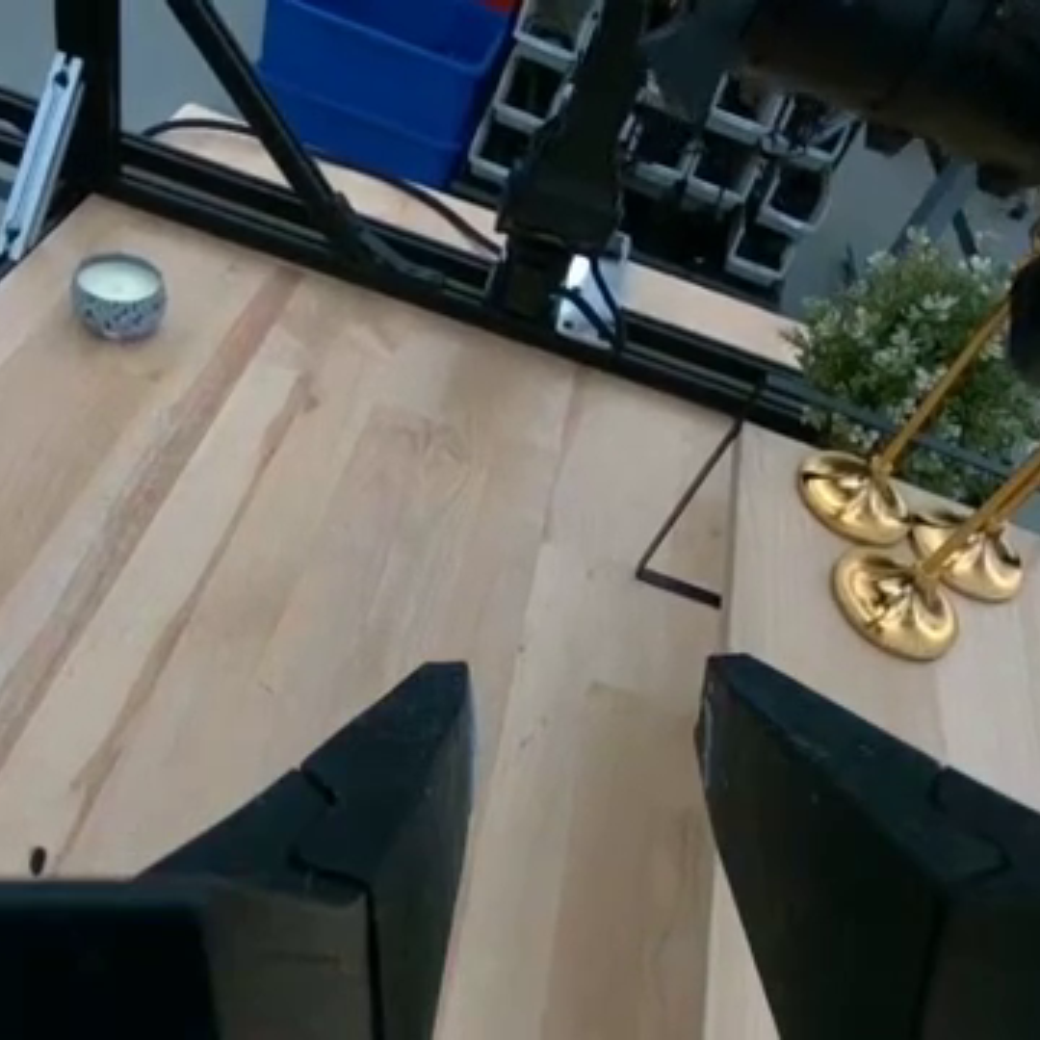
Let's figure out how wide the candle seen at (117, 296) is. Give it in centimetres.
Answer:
About 6.0 centimetres
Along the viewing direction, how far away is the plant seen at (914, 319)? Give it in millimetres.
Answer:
About 608 millimetres
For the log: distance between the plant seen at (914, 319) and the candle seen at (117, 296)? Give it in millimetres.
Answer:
About 533 millimetres
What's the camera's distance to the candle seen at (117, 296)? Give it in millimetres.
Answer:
About 637 millimetres
